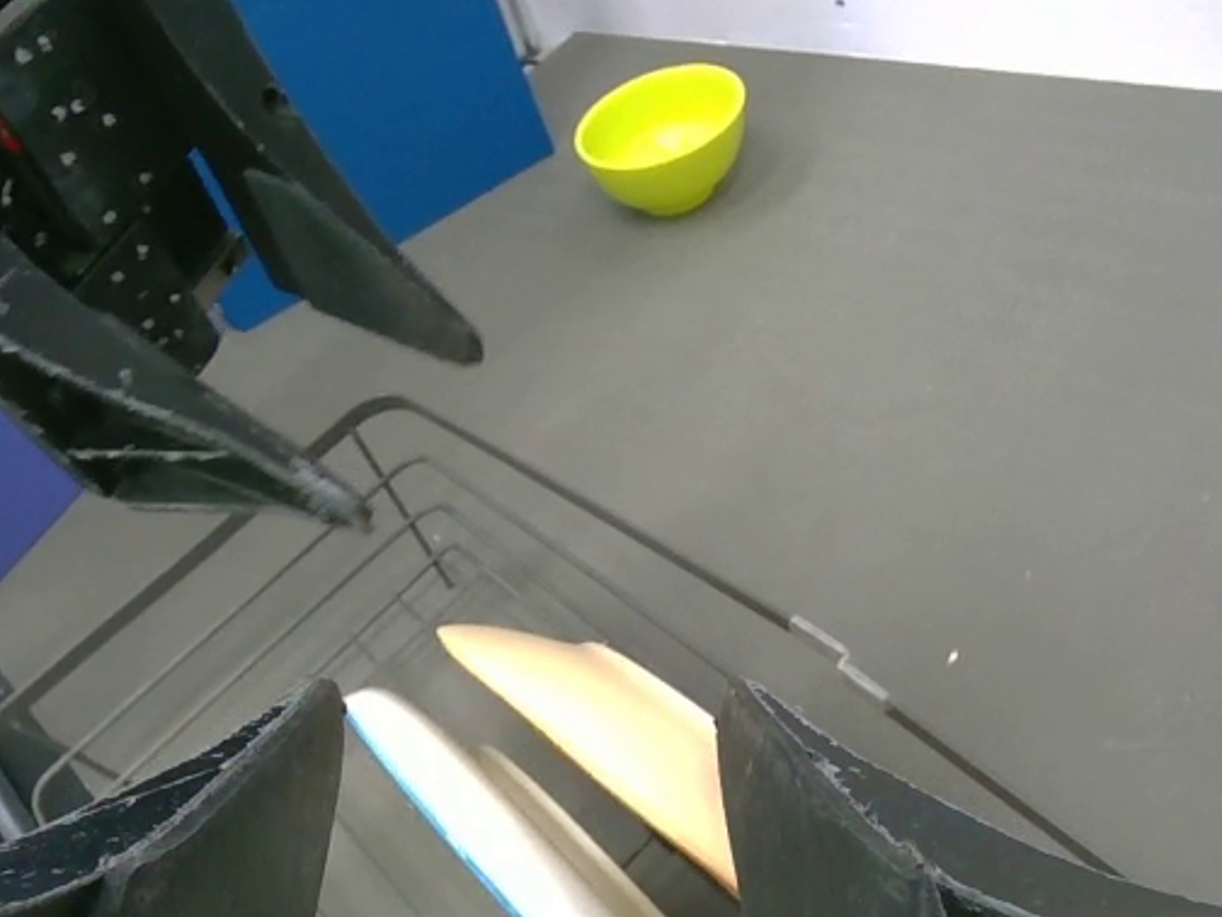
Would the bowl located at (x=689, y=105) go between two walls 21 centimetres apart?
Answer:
Yes
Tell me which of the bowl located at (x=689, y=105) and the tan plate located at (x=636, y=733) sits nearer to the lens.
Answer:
The tan plate
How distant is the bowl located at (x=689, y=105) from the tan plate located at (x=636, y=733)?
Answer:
55.6 centimetres
